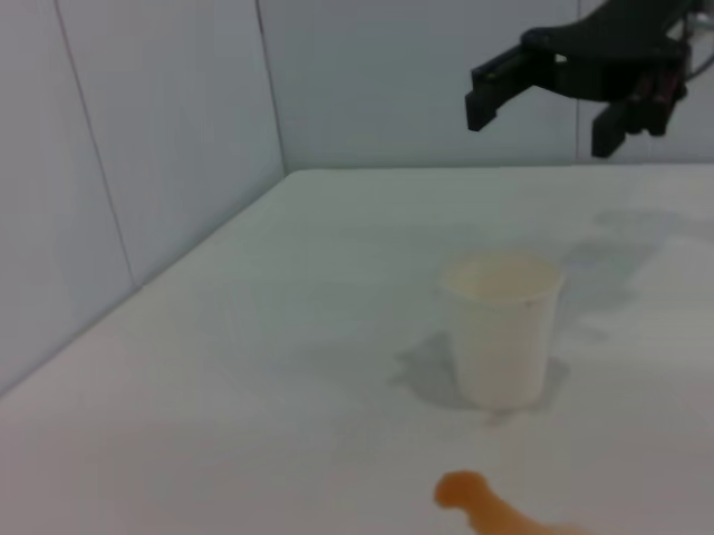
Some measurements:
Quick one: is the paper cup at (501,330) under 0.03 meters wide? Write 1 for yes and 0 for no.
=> 0
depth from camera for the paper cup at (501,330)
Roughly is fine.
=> approx. 38 centimeters
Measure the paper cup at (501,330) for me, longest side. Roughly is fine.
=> approx. 10 centimeters
